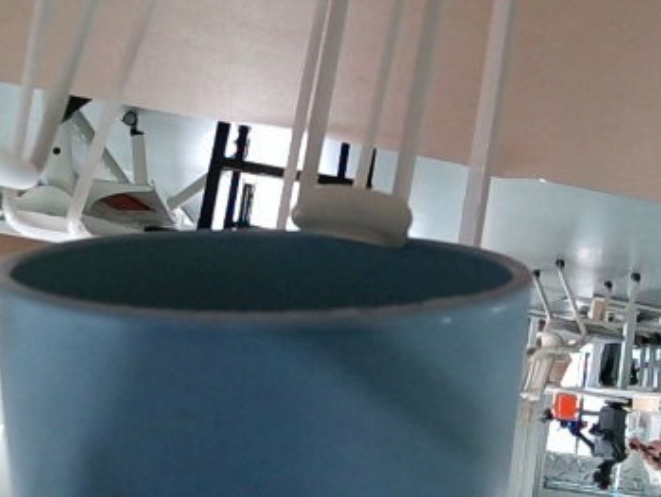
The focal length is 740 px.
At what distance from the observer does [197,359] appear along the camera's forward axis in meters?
0.076

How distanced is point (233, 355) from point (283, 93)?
0.418m

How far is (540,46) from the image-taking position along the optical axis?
1.188 ft

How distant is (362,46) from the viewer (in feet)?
1.273

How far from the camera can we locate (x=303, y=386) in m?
0.077

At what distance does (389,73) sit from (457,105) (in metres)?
0.062

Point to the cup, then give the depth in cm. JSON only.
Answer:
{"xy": [256, 471], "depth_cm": 7.9}

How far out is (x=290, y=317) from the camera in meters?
0.076

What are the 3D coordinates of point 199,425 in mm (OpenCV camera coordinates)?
(-14, 19, 78)

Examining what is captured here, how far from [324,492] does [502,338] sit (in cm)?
2.9

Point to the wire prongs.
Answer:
(332,73)

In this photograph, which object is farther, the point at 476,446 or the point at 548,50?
the point at 548,50

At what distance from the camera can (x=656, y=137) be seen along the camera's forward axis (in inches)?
17.84

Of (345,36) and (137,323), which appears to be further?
(345,36)

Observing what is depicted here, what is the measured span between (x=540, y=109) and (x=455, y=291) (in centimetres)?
34.2

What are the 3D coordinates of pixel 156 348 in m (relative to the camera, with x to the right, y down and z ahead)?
(-0.018, 0.010, 0.076)

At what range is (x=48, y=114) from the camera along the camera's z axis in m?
0.198

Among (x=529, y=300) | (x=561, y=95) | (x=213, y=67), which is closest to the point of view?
(x=529, y=300)

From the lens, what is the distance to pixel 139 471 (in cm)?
8.0
